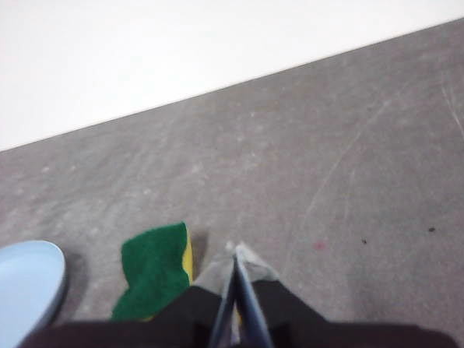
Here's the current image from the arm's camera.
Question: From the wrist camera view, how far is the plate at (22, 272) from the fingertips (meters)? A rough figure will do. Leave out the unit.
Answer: 0.38

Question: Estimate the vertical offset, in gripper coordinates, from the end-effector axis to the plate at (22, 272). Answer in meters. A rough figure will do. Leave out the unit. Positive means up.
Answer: -0.17

